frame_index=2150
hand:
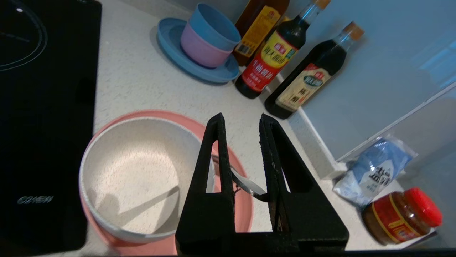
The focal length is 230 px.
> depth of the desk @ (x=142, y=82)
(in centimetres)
36.7
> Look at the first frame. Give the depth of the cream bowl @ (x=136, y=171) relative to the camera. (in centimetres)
26.0
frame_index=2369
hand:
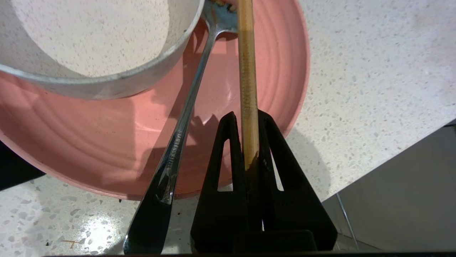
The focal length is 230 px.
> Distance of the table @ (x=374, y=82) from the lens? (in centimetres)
21.6
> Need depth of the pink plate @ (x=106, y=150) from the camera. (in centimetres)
14.2
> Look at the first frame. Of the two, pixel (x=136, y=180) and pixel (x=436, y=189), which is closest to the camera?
pixel (x=136, y=180)
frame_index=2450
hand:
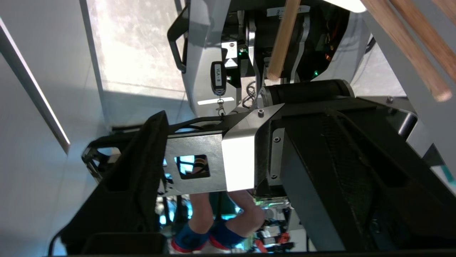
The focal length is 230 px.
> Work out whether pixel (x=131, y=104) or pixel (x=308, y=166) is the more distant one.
pixel (x=131, y=104)
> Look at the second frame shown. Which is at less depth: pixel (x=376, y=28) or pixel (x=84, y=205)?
pixel (x=84, y=205)
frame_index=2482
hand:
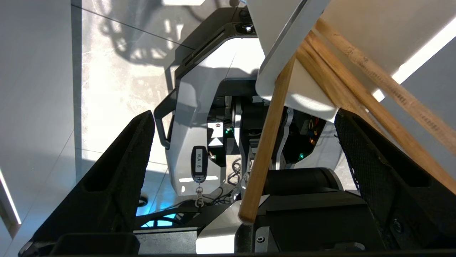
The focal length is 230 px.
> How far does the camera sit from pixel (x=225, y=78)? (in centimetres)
51.7
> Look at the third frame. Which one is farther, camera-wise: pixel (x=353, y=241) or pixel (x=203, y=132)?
pixel (x=203, y=132)
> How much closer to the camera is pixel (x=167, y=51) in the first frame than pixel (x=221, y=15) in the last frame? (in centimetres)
19.6
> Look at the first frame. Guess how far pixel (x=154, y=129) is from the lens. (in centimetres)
27.4
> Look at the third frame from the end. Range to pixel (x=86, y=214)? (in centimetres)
14.0
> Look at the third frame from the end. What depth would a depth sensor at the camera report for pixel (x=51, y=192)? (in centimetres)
13.6
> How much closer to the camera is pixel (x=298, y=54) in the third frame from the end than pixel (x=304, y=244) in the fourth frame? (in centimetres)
12.0
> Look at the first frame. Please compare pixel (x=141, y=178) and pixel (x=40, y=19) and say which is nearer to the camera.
pixel (x=141, y=178)
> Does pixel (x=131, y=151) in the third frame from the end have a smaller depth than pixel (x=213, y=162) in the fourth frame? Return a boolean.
True
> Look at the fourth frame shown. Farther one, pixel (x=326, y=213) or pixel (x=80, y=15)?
pixel (x=80, y=15)
